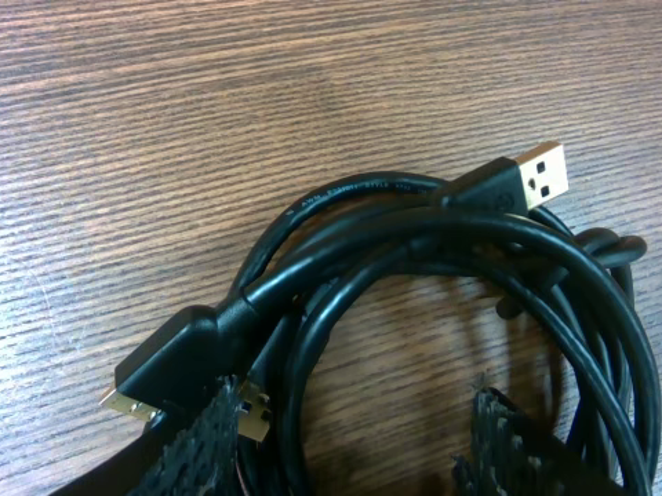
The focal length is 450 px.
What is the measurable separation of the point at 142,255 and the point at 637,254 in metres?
0.13

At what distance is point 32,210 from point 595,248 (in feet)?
0.48

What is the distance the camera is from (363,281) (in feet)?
0.32

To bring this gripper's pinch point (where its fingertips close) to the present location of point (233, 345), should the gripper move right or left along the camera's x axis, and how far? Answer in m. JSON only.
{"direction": "left", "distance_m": 0.025}

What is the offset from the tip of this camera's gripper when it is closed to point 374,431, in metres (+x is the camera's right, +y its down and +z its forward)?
(0.007, 0.019, 0.034)

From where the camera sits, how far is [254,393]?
0.11 m

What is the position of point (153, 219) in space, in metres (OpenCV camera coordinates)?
(-0.047, -0.007, 0.122)

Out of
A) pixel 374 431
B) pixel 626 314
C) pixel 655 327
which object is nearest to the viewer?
pixel 626 314

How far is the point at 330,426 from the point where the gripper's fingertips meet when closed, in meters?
0.04

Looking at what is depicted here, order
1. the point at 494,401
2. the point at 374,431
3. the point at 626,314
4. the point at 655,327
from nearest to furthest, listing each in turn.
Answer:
the point at 494,401, the point at 626,314, the point at 374,431, the point at 655,327

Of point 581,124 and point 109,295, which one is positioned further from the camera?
point 581,124

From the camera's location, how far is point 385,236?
9.7 centimetres

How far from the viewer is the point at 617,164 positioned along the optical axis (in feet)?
0.49

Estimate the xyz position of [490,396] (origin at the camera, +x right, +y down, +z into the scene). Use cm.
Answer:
(3.1, 2.9, 8.6)

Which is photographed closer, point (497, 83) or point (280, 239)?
point (280, 239)

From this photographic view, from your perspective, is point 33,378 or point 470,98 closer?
point 33,378

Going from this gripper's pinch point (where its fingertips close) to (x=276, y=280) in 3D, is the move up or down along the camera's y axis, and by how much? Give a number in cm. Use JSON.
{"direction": "up", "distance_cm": 2.7}

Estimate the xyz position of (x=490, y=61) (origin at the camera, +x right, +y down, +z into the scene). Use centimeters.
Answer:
(5.2, -6.1, 14.4)

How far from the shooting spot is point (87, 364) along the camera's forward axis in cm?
11.7

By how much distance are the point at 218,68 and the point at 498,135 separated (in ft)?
0.29

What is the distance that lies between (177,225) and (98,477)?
2.91 inches

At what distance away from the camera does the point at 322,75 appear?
0.13 meters

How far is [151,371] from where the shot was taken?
88mm

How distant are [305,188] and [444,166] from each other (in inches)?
1.75

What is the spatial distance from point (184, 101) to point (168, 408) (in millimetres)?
80

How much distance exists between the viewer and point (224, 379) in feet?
0.31

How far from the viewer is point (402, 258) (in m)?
0.10
